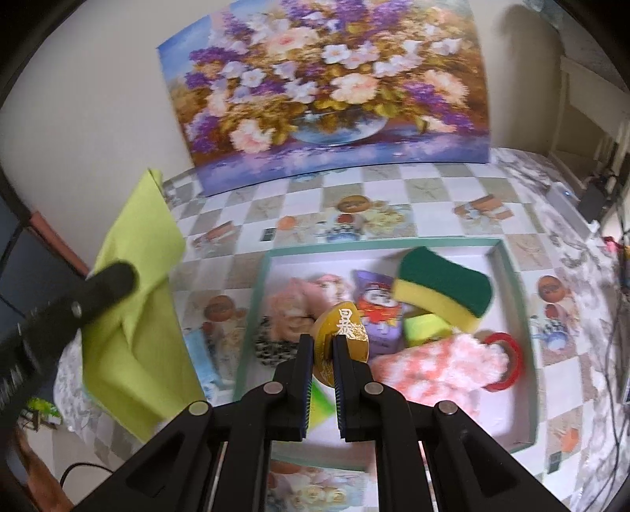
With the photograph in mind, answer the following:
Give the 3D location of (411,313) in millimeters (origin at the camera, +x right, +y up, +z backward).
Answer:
(95, -37, -233)

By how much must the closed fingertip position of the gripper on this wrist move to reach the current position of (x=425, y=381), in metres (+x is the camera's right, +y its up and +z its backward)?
(0.074, -0.037, -0.018)

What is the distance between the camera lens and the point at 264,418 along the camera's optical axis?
6.2 cm

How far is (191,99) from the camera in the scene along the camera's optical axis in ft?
1.086

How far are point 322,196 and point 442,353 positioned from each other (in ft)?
0.982

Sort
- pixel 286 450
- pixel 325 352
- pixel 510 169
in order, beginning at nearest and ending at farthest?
pixel 325 352, pixel 286 450, pixel 510 169

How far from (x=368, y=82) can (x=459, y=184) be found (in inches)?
8.90

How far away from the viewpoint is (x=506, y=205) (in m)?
0.283

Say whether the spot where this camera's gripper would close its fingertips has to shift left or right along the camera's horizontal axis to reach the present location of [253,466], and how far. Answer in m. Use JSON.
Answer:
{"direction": "left", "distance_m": 0.017}

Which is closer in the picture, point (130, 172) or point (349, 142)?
point (349, 142)

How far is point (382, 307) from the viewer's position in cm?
23.2

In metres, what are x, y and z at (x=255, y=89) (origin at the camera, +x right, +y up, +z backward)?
(-0.112, 0.332, -0.321)

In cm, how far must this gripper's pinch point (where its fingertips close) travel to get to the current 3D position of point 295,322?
8.5

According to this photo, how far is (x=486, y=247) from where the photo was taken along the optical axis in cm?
24.4

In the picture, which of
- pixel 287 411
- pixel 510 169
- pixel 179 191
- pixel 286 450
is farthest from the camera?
pixel 179 191

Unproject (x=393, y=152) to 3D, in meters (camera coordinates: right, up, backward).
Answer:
(0.132, 0.221, -0.372)

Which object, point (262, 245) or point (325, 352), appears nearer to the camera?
point (325, 352)

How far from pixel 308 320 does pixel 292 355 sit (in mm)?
45

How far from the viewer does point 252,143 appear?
0.395m

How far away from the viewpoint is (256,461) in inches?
1.79

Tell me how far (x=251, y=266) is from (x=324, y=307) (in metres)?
0.165

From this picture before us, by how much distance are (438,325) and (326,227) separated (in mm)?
205

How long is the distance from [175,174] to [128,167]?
23.7 cm

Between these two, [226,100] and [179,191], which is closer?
[226,100]

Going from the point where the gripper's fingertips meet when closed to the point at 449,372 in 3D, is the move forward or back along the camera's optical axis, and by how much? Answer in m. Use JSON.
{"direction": "forward", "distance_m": 0.032}

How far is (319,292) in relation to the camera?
0.707 feet

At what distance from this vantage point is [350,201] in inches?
14.07
